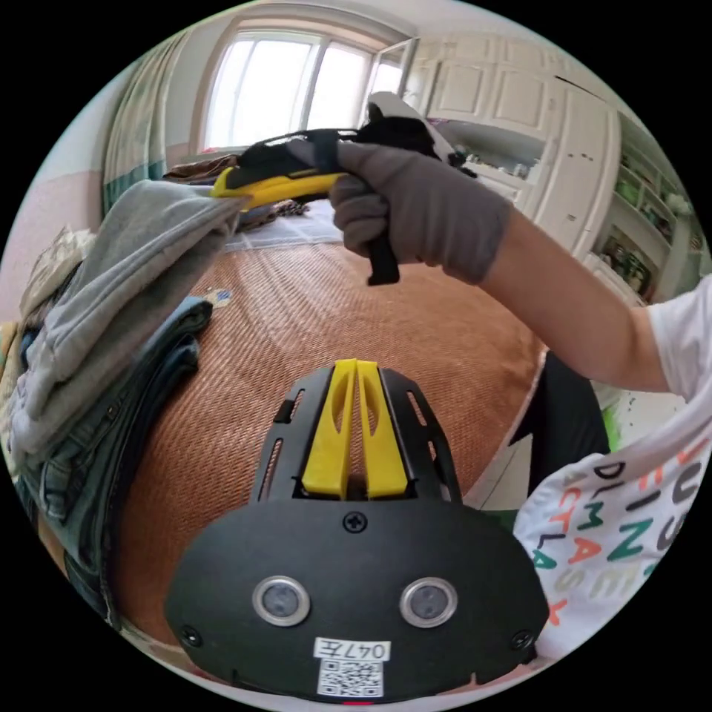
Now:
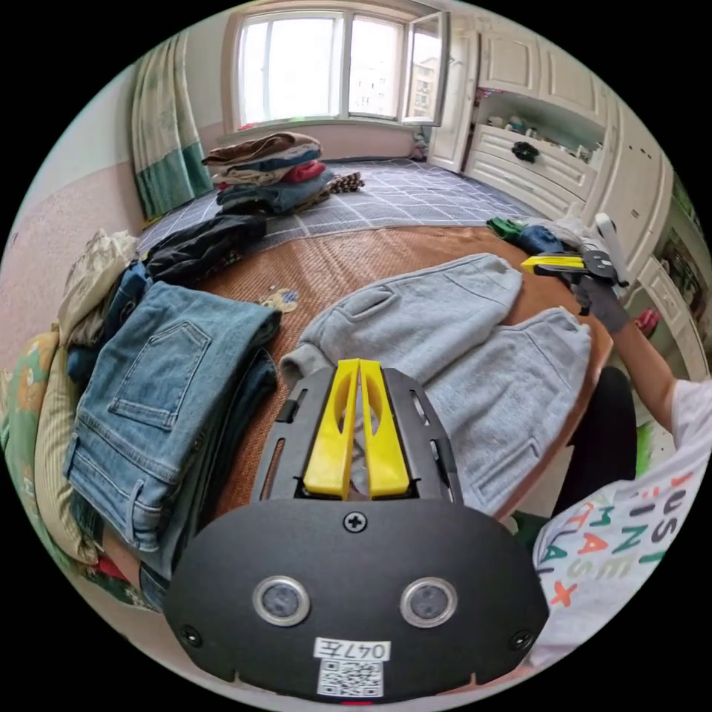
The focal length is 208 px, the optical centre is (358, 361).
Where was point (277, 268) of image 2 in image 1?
[217, 272]
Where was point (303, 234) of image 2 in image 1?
[245, 247]
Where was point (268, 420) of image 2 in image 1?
[185, 398]
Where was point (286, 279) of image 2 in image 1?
[223, 282]
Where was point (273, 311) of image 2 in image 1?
[203, 302]
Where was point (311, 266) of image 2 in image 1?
[248, 271]
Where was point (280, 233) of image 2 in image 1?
[224, 246]
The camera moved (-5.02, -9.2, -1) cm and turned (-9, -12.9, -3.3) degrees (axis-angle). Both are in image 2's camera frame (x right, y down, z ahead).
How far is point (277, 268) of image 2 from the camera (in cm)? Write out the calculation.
In image 1: (217, 272)
Lens distortion: too large to triangulate
Estimated depth ≈ 53.3 cm
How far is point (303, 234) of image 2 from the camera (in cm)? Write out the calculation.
In image 1: (245, 247)
Lens distortion: too large to triangulate
Estimated depth ≈ 64.7 cm
